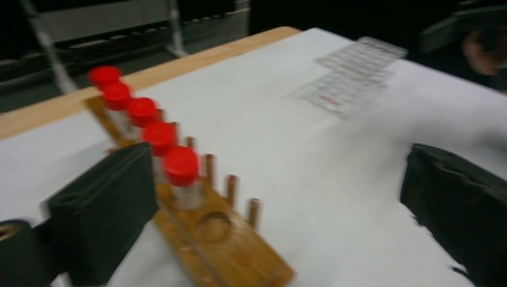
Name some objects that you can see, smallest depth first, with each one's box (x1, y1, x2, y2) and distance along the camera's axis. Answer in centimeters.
- red-capped vial: [163, 146, 204, 210], 14.0 cm
- wooden rack: [86, 97, 294, 287], 15.7 cm
- red-capped vial: [142, 121, 177, 183], 16.0 cm
- red-capped vial: [127, 97, 159, 141], 17.3 cm
- red-capped vial: [102, 83, 134, 139], 18.4 cm
- red-capped vial: [88, 66, 122, 90], 20.0 cm
- clear plastic tray: [298, 37, 407, 118], 37.4 cm

